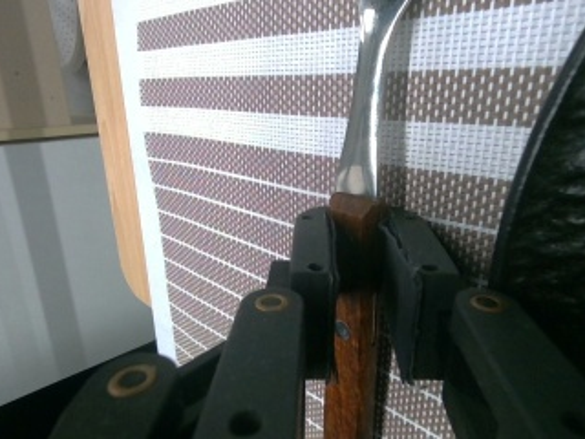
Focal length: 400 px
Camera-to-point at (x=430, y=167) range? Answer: 9.3 cm
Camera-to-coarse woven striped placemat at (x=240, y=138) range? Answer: 14.2 cm
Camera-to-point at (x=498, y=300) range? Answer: 6.2 cm
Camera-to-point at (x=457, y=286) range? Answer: 6.9 cm
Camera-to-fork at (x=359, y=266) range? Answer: 8.7 cm
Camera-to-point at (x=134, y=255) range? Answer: 29.2 cm
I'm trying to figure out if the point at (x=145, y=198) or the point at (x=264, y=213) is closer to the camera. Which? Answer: the point at (x=264, y=213)
